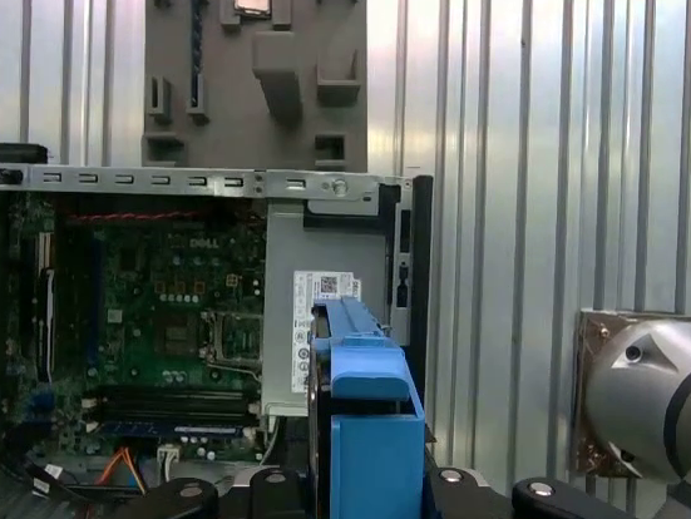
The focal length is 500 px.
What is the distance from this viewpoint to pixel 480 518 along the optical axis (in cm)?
9.8

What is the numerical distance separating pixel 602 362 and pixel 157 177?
0.420m

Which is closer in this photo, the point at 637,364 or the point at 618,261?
the point at 637,364

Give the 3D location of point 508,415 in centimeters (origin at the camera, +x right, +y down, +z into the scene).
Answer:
(15.7, 15.1, 49.0)

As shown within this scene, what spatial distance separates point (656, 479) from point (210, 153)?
52.2 cm

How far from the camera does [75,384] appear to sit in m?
0.447

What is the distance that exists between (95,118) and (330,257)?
30.2 cm

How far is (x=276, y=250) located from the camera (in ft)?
1.033

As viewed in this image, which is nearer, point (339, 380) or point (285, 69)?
point (339, 380)

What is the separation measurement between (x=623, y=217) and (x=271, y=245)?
0.365m

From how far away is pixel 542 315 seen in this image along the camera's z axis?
1.604ft

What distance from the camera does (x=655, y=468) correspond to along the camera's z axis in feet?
1.420

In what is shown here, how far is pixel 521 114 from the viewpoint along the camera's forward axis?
0.485 m

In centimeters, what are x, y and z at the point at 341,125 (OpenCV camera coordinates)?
(-0.4, -12.6, 46.8)

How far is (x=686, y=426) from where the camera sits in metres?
0.385

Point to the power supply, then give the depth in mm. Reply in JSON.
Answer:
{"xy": [301, 272], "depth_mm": 316}

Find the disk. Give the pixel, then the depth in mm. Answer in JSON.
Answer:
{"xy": [365, 449], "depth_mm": 112}

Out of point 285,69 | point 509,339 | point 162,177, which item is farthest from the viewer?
point 509,339

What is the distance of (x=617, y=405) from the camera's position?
17.59 inches
